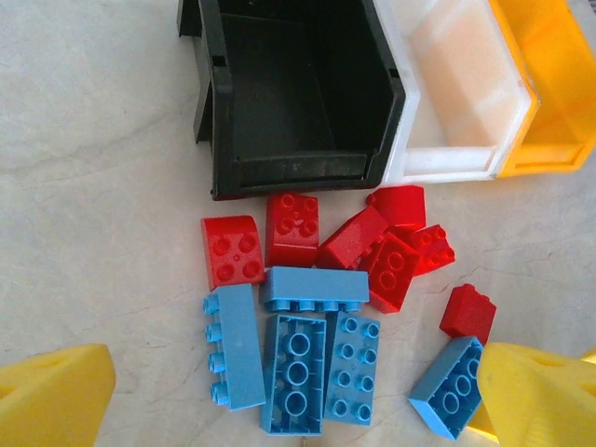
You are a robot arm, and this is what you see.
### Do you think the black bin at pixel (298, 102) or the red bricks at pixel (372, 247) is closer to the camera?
the red bricks

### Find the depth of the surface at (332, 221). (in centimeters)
27.5 centimeters

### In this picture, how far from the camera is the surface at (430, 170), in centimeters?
27.7 centimeters

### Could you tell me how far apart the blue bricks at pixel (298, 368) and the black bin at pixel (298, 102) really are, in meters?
0.199 meters

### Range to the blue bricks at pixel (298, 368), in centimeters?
21.4 centimeters

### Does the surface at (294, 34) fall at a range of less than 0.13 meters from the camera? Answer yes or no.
no

